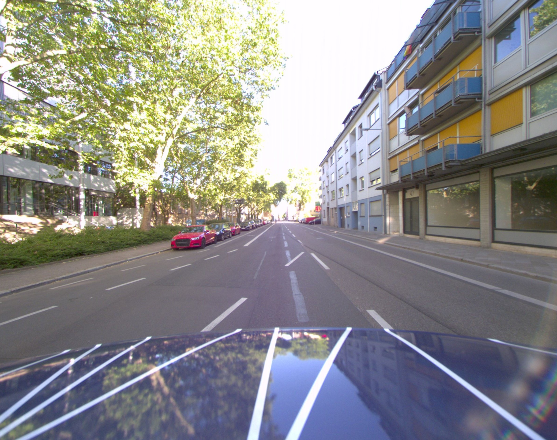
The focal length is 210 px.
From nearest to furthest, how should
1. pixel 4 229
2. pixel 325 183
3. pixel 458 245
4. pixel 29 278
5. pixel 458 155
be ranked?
pixel 29 278 → pixel 458 155 → pixel 458 245 → pixel 4 229 → pixel 325 183

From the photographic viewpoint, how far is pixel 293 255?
9.87m

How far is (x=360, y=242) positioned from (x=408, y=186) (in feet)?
16.4

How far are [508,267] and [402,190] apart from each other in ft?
30.8

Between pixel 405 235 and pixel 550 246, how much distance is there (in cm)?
805

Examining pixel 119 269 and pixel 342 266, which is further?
pixel 119 269

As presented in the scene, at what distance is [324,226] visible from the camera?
3723cm

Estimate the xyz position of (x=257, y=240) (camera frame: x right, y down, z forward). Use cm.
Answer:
(-170, 166, 1693)

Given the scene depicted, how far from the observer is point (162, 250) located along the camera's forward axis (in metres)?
12.5

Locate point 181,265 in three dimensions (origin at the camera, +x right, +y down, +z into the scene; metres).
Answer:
(-3.87, 1.82, 8.46)

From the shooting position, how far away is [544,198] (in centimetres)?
1276

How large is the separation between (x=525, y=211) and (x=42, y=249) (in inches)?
963

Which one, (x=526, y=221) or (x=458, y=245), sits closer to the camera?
(x=458, y=245)

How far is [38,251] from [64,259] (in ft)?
2.69

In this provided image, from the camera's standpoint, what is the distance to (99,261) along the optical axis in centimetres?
948

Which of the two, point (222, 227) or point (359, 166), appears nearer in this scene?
point (222, 227)

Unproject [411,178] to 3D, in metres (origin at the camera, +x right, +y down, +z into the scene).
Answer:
(7.32, -2.25, 11.80)

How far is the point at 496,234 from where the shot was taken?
870 cm

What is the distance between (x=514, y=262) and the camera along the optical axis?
7.09 meters

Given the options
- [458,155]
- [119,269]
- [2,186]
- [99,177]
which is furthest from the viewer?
[99,177]

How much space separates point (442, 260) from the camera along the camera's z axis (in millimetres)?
8389

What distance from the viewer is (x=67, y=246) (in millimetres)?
8987

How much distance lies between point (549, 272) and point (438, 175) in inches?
239
